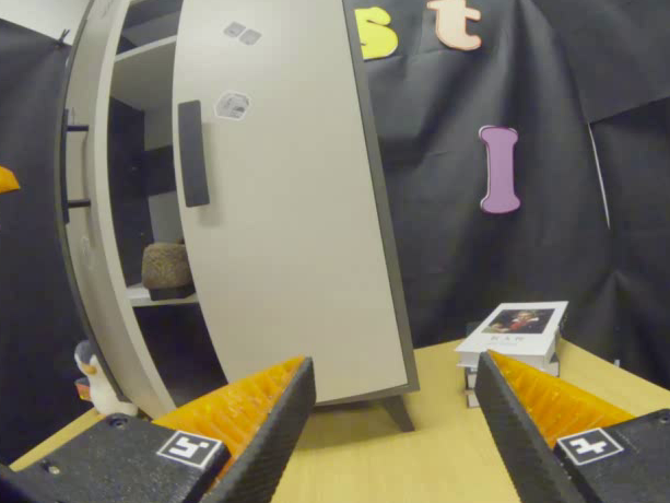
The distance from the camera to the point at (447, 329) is 995 millimeters.
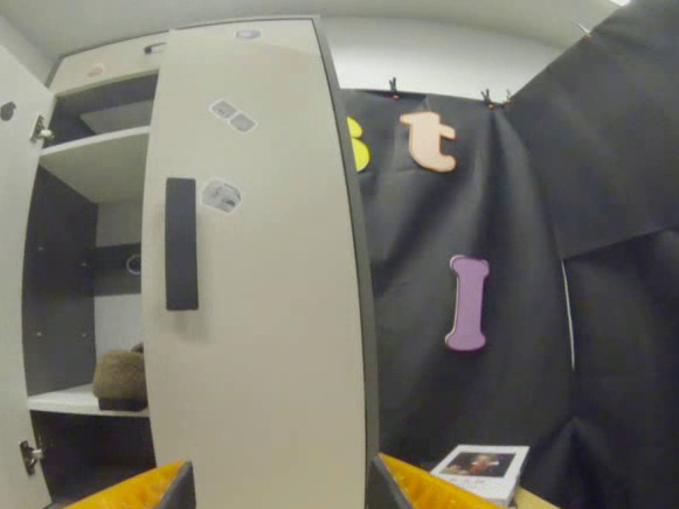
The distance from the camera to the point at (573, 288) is 946 millimeters.
